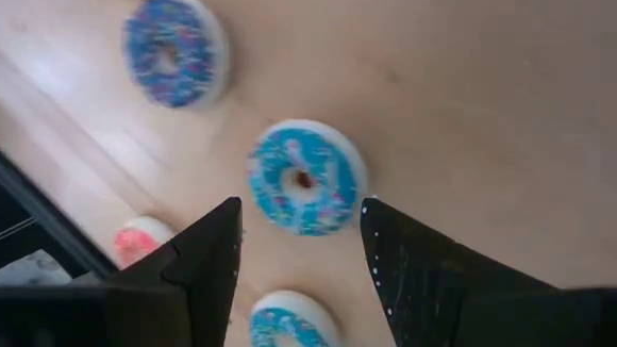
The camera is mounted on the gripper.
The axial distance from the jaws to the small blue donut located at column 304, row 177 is 2.5 cm.
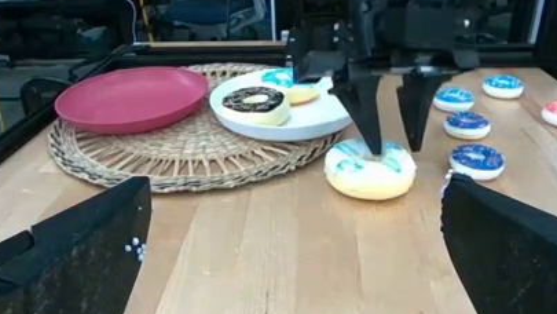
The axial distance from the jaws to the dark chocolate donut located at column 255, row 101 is 41.1 cm.
